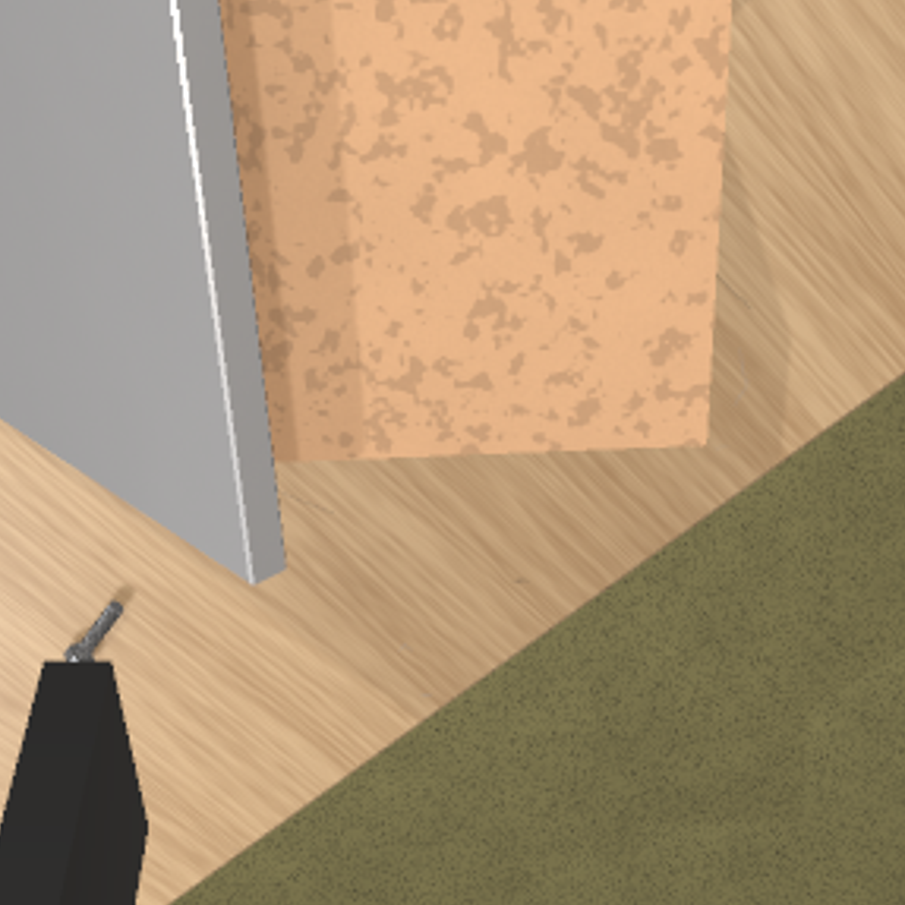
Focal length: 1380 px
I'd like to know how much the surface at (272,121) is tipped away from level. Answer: 0 degrees
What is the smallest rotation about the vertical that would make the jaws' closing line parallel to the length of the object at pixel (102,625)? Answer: 54 degrees
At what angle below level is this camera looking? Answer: 62 degrees
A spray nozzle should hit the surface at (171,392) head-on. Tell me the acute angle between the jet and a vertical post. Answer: 47 degrees
